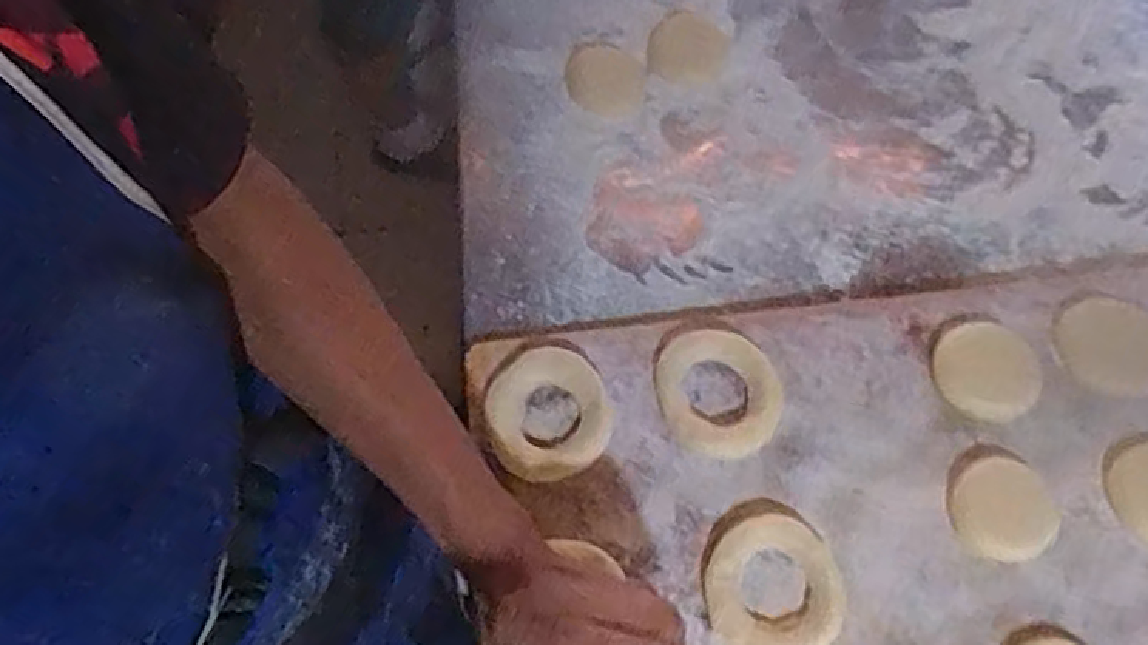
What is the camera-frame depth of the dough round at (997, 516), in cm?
48.8
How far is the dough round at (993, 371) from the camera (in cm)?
52.3
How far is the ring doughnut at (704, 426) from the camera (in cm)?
52.2
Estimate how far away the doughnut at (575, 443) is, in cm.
51.9
